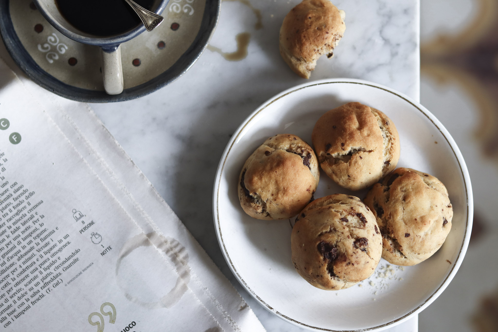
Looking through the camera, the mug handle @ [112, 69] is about 0.328 m away.
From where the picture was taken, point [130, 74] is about 0.359 m away.
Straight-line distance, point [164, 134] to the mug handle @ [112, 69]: 0.076 m.
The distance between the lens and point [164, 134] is 0.386 m.
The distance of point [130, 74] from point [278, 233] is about 0.172 m.
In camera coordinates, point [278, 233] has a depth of 0.377 m.
